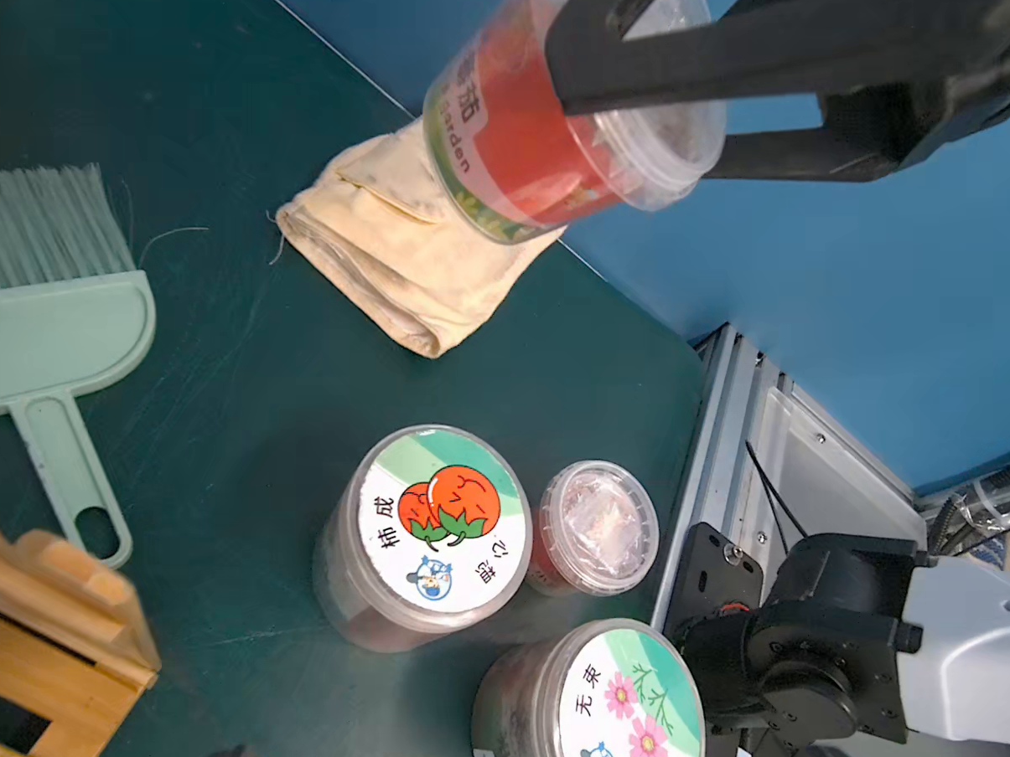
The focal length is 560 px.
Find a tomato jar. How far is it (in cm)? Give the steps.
Position in the image: (422, 552)
Opposite edges: (342, 497), (511, 596)
Size in pixels = sqrt((511 - 342)^2 + (596 - 497)^2) = 196 px
Physical size ≈ 7.9 cm
Depth = focal length * physical size / size in pixels = 560 * 7.9 / 196 = 22.6 cm
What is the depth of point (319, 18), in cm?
42.8
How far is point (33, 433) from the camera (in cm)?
24.3
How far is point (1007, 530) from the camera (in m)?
0.54
